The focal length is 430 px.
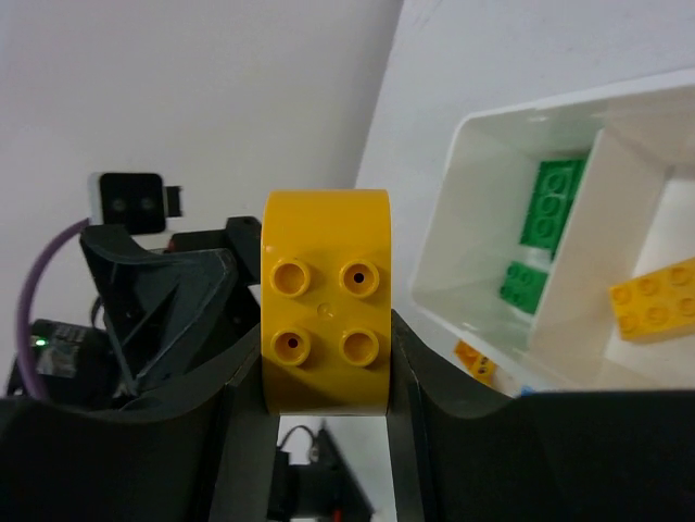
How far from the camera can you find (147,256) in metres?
0.207

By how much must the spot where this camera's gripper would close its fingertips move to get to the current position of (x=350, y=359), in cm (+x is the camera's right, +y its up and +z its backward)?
(0.5, -0.2, 5.2)

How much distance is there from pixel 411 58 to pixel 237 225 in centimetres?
47.8

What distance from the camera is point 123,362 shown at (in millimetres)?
201

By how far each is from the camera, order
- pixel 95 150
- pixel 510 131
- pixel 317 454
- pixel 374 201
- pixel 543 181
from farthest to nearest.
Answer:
1. pixel 95 150
2. pixel 317 454
3. pixel 543 181
4. pixel 510 131
5. pixel 374 201

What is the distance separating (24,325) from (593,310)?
0.345m

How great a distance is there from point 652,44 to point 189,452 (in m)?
0.356

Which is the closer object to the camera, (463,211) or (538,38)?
(463,211)

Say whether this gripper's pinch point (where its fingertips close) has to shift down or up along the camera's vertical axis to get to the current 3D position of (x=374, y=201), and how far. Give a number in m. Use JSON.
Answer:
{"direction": "up", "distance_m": 0.035}

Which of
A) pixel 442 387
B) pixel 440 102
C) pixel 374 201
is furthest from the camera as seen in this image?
pixel 440 102

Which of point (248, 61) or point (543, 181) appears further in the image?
point (248, 61)

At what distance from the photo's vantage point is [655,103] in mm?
180

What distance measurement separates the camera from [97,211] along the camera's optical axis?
0.274 metres

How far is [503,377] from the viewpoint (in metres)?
0.339

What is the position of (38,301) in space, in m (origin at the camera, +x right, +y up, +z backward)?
(-0.485, -0.059, -0.661)

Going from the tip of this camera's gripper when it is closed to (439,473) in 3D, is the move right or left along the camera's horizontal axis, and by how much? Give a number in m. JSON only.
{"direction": "right", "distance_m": 0.018}

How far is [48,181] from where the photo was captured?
0.644 metres

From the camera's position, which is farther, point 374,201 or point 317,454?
point 317,454

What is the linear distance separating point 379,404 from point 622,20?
1.134ft

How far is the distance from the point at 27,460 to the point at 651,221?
29.7 cm

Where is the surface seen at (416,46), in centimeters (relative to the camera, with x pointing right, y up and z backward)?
(9.8, 31.9, -62.5)

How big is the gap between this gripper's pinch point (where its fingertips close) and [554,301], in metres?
0.148

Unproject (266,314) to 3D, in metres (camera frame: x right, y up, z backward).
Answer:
(-0.019, -0.012, -0.099)

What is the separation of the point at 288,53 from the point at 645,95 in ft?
2.205

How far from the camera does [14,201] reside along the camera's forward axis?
2.075 feet

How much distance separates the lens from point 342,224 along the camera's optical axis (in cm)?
10.3

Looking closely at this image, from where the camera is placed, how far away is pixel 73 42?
24.55 inches
